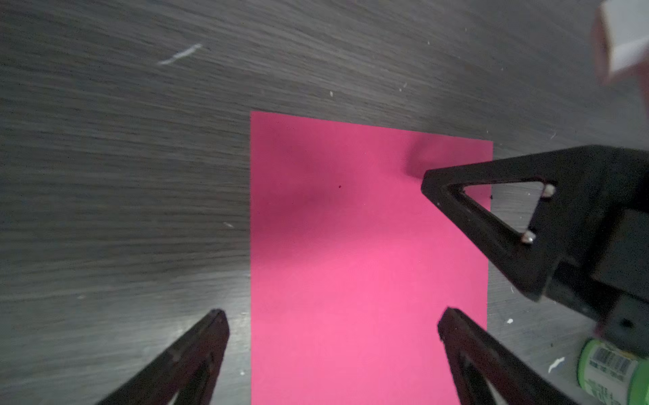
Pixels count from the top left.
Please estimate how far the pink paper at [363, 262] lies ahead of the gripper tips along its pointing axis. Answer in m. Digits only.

0.061

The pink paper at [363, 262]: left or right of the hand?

right

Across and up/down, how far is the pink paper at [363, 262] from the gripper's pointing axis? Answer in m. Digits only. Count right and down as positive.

0.024, 0.024

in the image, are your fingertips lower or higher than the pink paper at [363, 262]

lower

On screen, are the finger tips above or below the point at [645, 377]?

above

